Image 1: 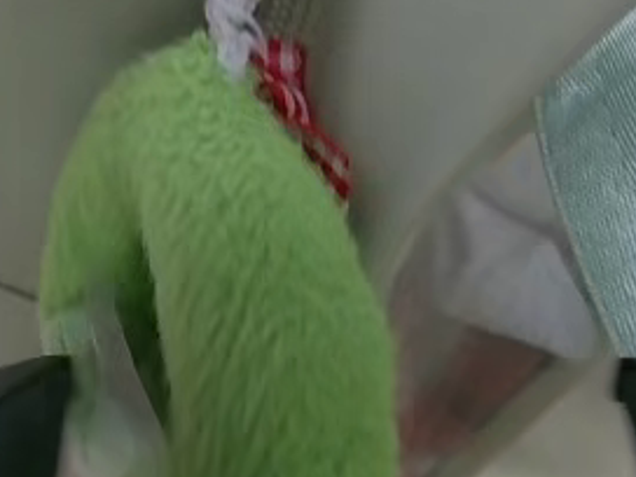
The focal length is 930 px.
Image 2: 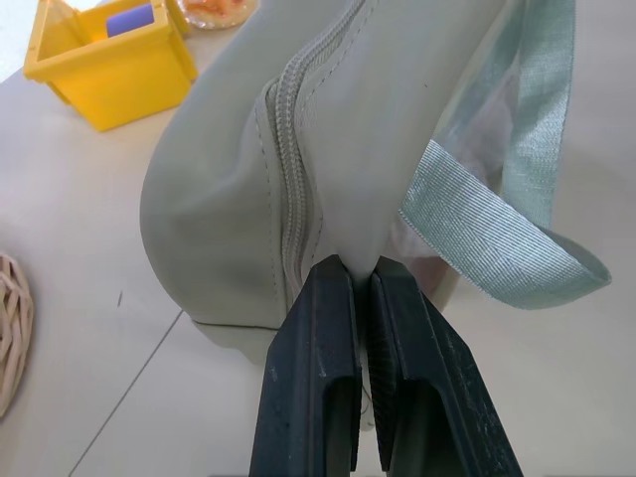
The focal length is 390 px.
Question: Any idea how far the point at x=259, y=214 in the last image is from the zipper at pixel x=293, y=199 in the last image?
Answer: 1.1 centimetres.

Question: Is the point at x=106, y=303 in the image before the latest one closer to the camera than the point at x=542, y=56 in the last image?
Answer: Yes.

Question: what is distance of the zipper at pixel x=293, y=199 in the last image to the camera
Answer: 9.6 centimetres.

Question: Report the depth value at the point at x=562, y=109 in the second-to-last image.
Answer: 11.2 centimetres.

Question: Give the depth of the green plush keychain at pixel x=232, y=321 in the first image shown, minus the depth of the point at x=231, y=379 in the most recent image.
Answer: -13.6 centimetres.

